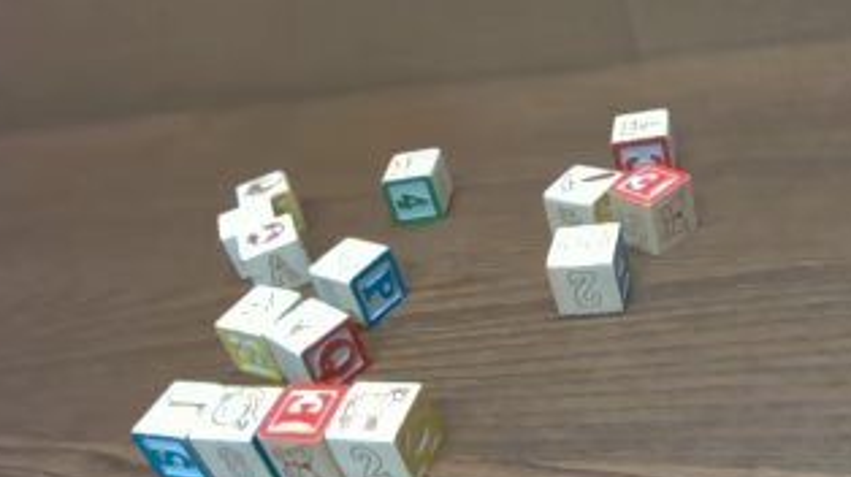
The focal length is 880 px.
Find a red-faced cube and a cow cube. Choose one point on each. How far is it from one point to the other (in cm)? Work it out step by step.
Red-faced cube: pixel (651, 191), depth ≈ 41.4 cm
Cow cube: pixel (386, 429), depth ≈ 32.3 cm
Gap in the image plane ≈ 14.6 cm
Depth gap = 41.4 − 32.3 = 9.1 cm
Total distance = √(gap in the image plane² + depth gap²) = √(14.6² + 9.1²) = 17.2 cm
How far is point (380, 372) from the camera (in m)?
0.400
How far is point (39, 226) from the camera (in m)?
0.623
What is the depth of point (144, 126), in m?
0.744
